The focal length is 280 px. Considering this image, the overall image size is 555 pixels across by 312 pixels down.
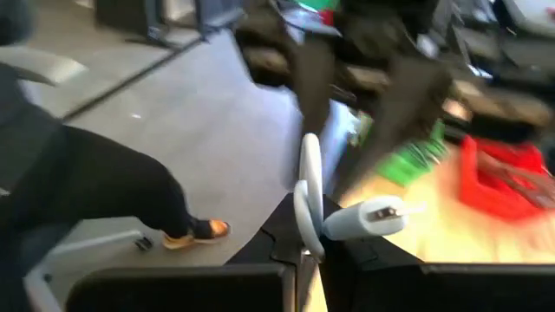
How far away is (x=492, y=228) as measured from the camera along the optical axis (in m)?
0.418

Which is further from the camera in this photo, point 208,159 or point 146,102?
point 146,102

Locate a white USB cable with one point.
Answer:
[309,187]

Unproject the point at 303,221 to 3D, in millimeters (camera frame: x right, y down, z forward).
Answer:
(6, 18, 79)

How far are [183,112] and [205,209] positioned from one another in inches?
29.07

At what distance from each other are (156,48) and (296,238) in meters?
2.556

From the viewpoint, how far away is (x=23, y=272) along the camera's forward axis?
0.631 meters

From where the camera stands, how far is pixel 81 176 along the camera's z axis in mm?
597

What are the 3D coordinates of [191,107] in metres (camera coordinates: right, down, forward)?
(-0.586, -0.320, 1.802)

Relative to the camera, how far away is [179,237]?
107.7cm

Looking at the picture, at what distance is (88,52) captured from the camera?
2078 mm

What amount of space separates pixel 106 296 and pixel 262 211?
132.8 centimetres

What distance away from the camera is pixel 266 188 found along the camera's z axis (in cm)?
143.8

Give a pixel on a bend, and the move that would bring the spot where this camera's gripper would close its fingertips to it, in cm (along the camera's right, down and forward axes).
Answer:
(303, 227), offset (-0.5, 0.1, -3.2)

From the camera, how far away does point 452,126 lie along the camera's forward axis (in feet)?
1.741

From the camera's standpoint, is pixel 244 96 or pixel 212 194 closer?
pixel 212 194

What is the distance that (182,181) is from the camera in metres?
1.404

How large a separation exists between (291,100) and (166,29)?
140.6 centimetres
